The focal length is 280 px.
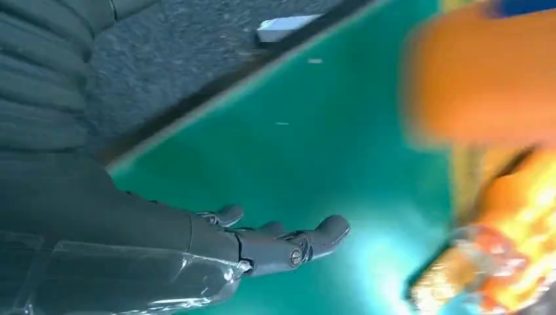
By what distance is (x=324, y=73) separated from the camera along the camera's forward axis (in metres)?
0.189

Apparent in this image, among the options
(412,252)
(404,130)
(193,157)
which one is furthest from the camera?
(412,252)

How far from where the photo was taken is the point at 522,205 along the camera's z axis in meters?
0.311

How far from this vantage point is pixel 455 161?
1.015 ft

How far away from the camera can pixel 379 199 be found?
271 millimetres

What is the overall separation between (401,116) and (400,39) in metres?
0.063

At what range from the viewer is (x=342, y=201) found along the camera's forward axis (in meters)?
0.247

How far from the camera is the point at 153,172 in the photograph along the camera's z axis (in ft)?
0.536

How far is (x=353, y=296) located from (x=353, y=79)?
24.3cm

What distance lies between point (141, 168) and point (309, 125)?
0.364 ft

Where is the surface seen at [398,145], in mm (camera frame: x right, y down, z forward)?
(108, -13, 254)

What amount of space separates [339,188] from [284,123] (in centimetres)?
8.3

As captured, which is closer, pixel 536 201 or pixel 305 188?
pixel 305 188

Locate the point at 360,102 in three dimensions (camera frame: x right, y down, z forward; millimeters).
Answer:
(62, -43, 214)

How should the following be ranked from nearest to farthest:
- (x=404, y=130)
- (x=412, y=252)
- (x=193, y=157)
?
(x=193, y=157) → (x=404, y=130) → (x=412, y=252)

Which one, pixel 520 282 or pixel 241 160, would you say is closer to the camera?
pixel 241 160

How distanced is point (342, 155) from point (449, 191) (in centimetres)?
18.8

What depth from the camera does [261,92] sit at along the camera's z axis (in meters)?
0.173

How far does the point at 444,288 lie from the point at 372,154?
306 millimetres

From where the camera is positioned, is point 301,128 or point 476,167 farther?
point 476,167

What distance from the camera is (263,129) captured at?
183 mm

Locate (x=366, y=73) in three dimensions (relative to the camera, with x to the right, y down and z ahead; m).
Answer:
(0.064, -0.063, 0.206)

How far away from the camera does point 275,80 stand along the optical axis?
0.174 m
